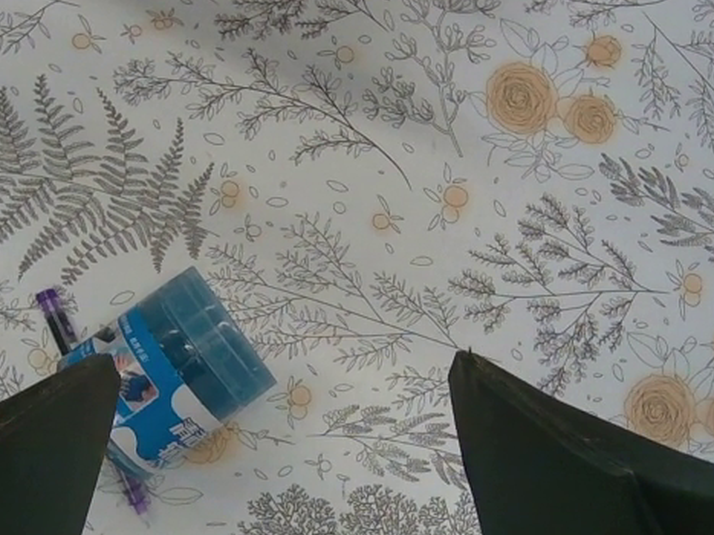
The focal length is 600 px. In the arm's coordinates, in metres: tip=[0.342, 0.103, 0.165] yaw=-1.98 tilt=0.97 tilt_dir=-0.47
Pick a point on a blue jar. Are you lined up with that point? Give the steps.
Blue jar: at (187, 363)
Where the gripper would land if lowered straight down: (265, 360)
Error right in the image: about -0.031 m
Error up in the image: about -0.001 m
Image right, in the arm's axes = (cos(yaw), sin(yaw)) = (cos(-1.98), sin(-1.98)) = (-0.398, -0.917)
Image up, in the arm's axes = (-sin(yaw), cos(yaw)) = (0.917, -0.398)
Move = error right * image right + error up * image up = -0.031 * (-0.398, -0.917) + (-0.001) * (0.917, -0.398) = (0.011, 0.029) m
Target = tip + move = (0.342, 0.103) + (0.011, 0.029) = (0.353, 0.132) m
Length of the move = sqrt(0.011^2 + 0.029^2) = 0.031 m
Lined up (within 0.02 m)? 0.031 >= 0.02, so no
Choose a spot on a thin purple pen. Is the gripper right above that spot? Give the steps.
Thin purple pen: at (48, 298)
Where the gripper would land if lowered straight down: (265, 360)
Error right in the image: about -0.102 m
Error up in the image: about 0.028 m
Image right, in the arm's axes = (cos(yaw), sin(yaw)) = (cos(-1.98), sin(-1.98)) = (-0.398, -0.917)
Image up, in the arm's axes = (-sin(yaw), cos(yaw)) = (0.917, -0.398)
Move = error right * image right + error up * image up = -0.102 * (-0.398, -0.917) + 0.028 * (0.917, -0.398) = (0.066, 0.082) m
Target = tip + move = (0.342, 0.103) + (0.066, 0.082) = (0.408, 0.185) m
Length of the move = sqrt(0.066^2 + 0.082^2) = 0.105 m
Lined up (within 0.02 m)? 0.105 >= 0.02, so no
